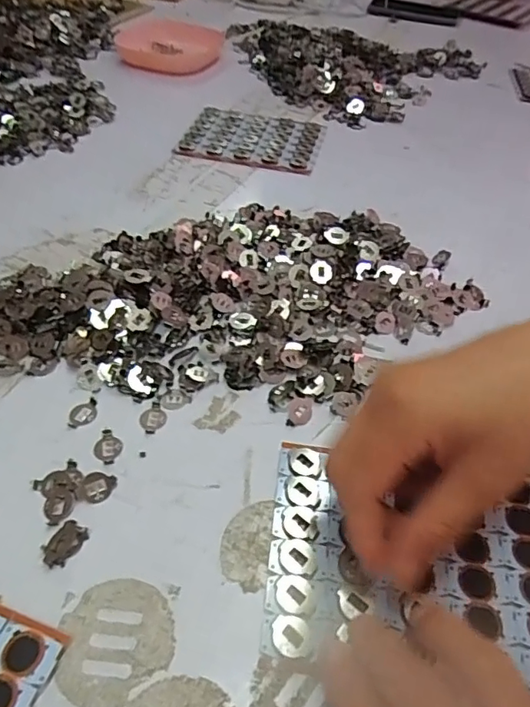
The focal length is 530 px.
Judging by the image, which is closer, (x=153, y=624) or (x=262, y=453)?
(x=153, y=624)

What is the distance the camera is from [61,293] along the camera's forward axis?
383mm

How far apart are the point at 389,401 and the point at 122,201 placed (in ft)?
1.215

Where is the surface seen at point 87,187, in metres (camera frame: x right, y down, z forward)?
(-0.170, -0.159, 0.506)

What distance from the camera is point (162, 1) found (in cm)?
93.1

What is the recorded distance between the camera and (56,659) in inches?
9.15

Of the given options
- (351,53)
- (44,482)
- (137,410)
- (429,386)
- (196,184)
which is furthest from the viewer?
(351,53)

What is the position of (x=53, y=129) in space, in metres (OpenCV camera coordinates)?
(-0.229, -0.242, 0.570)

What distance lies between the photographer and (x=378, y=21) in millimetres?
966

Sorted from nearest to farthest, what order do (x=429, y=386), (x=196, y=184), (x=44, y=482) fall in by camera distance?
(x=429, y=386) < (x=44, y=482) < (x=196, y=184)

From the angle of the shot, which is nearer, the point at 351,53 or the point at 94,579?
the point at 94,579

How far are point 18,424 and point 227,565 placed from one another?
15.6 cm

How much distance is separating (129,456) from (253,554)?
0.306ft

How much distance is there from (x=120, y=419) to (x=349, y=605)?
169 mm

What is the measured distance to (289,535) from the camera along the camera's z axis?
274 millimetres

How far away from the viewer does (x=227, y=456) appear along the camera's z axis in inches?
12.26

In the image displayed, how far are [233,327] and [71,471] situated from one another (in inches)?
5.76

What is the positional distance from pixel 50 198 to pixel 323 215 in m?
0.253

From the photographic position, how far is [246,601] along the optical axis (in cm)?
25.7

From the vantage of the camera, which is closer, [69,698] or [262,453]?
[69,698]

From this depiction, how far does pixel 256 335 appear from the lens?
0.374m

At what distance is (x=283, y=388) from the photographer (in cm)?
34.6

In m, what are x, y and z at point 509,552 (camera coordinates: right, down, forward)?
(0.128, 0.104, 0.276)
